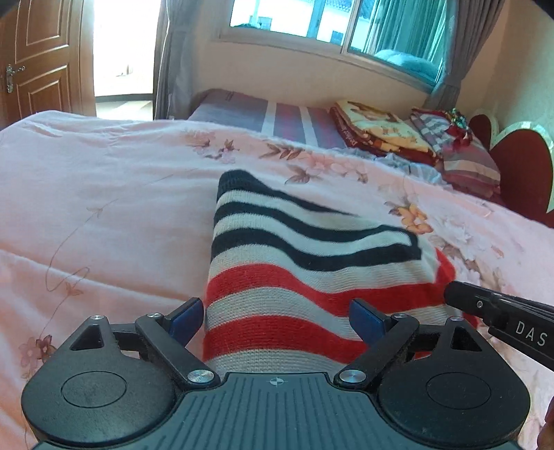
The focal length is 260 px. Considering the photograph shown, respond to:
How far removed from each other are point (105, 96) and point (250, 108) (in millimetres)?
2487

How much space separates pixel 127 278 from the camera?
0.540 feet

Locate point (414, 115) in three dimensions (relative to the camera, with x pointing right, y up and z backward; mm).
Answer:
(909, 842, -1427)

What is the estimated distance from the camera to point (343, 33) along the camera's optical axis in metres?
1.300

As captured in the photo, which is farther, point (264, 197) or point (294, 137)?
point (294, 137)

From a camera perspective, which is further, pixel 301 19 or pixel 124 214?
pixel 301 19

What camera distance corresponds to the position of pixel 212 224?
0.221 meters

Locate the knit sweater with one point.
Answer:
[294,263]

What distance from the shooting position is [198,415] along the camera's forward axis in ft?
0.156

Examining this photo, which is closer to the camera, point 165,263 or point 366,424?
point 366,424

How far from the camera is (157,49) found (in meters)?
1.162

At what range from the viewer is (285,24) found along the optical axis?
1.346m

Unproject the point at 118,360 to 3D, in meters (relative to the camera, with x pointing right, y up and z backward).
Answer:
(-0.048, -0.036, -0.060)

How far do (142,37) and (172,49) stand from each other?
5.379ft

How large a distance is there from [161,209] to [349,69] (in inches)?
67.49

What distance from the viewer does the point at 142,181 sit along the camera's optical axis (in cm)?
24.0

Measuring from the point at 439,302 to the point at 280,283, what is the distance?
13.0cm

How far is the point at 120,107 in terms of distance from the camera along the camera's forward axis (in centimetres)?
232.4
